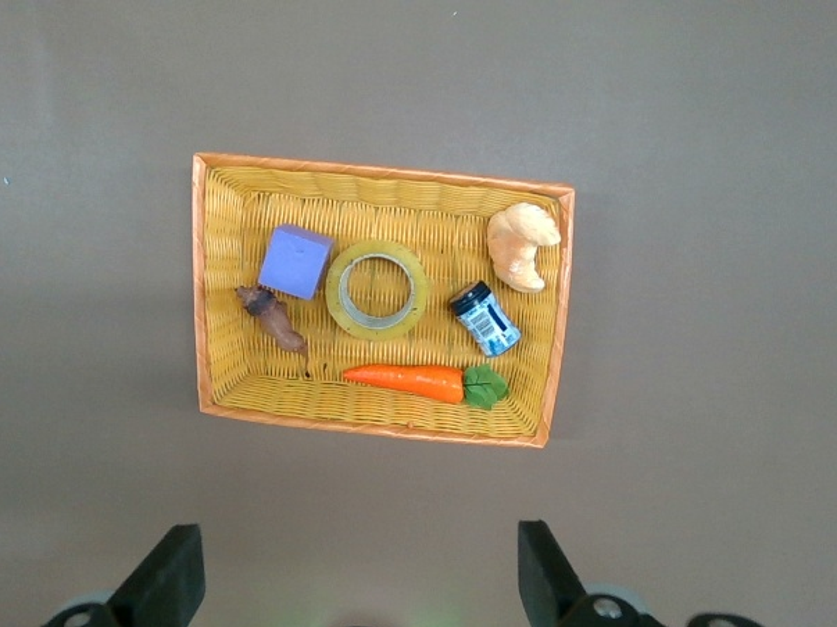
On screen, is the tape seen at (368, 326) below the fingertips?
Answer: No.
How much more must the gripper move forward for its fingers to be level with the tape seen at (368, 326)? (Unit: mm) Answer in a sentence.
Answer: Looking down the gripper's axis, the fingertips are behind the tape seen at (368, 326) by 441 millimetres.
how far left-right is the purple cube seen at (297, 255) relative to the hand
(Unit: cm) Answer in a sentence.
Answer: Measured left/right from the fingertips, the purple cube seen at (297, 255) sits 8.9 centimetres to the left.
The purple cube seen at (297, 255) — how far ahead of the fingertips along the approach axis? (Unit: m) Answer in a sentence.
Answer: The approach depth from the fingertips to the purple cube seen at (297, 255) is about 0.410 metres.
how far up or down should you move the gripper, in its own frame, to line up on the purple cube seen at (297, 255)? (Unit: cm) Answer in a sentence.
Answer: For the arm to point straight at the purple cube seen at (297, 255), its up/down shift in the gripper frame is 9.6 centimetres up.
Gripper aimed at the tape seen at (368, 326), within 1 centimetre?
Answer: No
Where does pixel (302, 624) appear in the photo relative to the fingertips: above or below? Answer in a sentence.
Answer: In the photo, pixel (302, 624) is below the fingertips.
